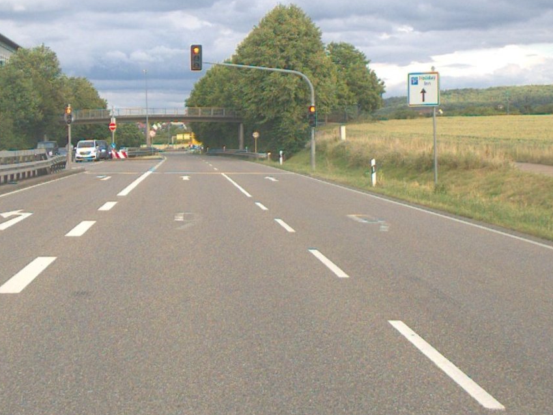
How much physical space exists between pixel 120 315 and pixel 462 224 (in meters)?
11.8

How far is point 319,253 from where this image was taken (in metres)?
14.5

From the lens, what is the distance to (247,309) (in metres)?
9.54

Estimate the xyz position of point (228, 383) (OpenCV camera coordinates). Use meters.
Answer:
(-0.31, 1.05, 6.70)

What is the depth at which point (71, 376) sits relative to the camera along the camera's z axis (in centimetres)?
682

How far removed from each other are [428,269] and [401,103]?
19.9m

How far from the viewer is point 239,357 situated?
24.5ft

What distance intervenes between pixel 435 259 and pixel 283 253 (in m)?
2.01

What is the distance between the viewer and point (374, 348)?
7904 mm

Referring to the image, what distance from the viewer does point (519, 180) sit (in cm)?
3282

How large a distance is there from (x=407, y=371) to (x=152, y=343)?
6.35 ft

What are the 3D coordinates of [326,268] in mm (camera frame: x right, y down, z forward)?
(595, 689, 12789)

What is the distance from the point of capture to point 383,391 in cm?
652

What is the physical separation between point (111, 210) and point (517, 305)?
14.3 meters

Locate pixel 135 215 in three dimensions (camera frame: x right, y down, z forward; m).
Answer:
(-2.88, 0.15, 21.32)

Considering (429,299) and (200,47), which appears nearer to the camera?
(429,299)

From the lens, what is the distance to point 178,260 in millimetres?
13320

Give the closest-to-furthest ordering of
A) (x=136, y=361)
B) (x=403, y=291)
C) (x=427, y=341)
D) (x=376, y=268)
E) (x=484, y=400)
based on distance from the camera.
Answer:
(x=484, y=400) → (x=136, y=361) → (x=427, y=341) → (x=403, y=291) → (x=376, y=268)

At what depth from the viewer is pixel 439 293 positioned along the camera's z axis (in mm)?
10930

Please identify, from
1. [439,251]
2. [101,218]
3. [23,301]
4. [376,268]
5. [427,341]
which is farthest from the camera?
[101,218]

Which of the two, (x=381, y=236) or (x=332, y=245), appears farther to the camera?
(x=381, y=236)

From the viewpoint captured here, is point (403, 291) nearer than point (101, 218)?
Yes

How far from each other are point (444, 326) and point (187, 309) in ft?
7.47
